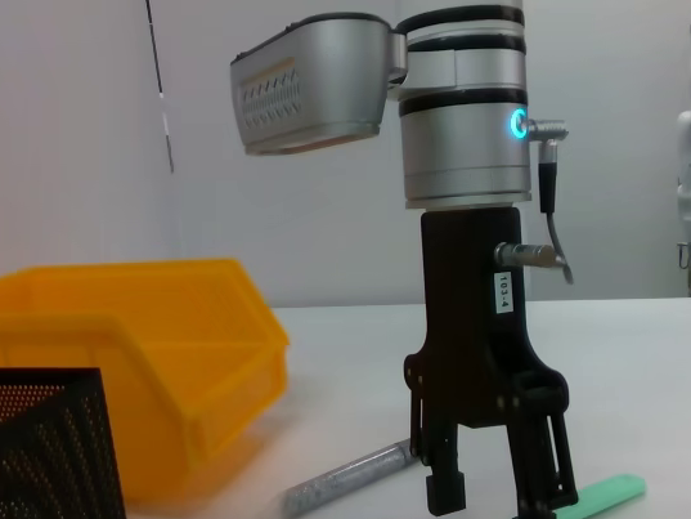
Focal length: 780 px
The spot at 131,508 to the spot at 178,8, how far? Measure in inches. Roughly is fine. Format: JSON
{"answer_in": 23}
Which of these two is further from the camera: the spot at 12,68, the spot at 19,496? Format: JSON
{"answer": "spot at 12,68"}
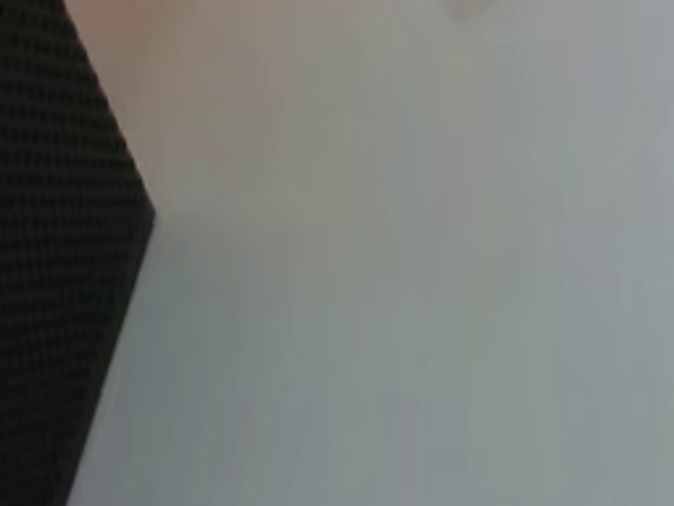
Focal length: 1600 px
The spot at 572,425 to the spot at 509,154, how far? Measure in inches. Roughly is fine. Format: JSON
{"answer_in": 2}
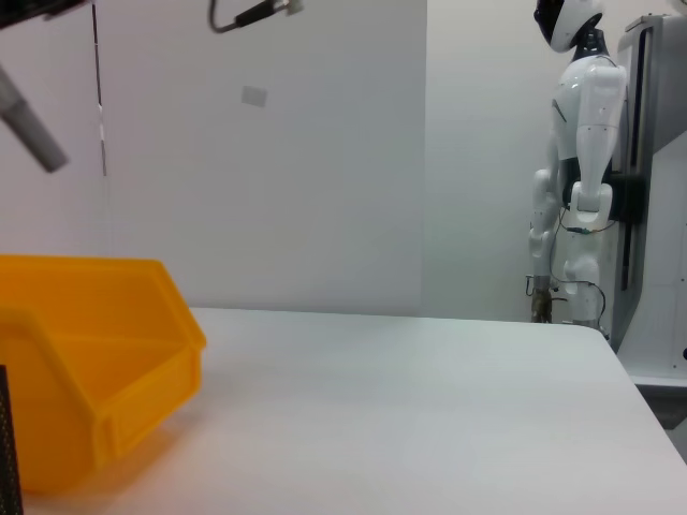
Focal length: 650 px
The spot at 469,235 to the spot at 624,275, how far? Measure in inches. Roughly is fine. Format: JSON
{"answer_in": 25}
